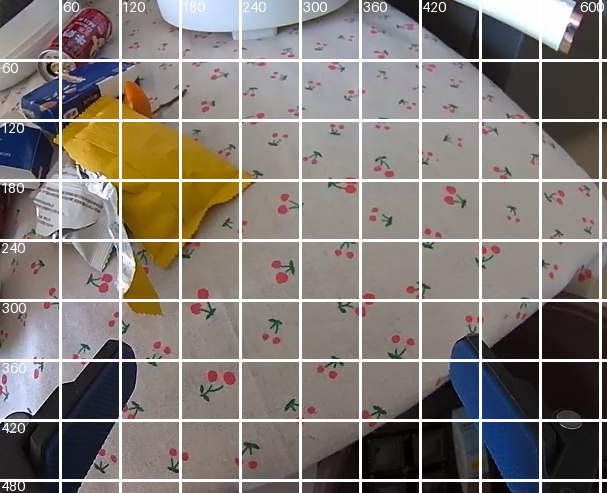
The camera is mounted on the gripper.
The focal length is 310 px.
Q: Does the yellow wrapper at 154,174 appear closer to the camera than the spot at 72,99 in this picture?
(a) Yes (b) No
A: a
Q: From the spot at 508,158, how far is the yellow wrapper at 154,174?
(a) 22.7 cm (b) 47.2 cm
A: a
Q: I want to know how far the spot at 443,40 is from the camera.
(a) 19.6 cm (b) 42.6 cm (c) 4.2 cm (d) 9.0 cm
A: b
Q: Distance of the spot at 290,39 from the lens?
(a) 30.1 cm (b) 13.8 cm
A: a
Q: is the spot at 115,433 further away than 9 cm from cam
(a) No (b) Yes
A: b
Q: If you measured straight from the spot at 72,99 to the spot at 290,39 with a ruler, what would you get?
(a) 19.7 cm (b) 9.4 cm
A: a
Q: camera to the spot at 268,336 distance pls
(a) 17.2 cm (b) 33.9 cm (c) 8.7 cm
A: a
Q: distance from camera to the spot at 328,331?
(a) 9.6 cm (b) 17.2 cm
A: b
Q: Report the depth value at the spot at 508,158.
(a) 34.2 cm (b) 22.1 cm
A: b
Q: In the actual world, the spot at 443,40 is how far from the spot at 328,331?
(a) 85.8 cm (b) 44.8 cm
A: b
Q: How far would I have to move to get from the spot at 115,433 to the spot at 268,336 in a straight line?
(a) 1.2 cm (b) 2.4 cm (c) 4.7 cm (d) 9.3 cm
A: d
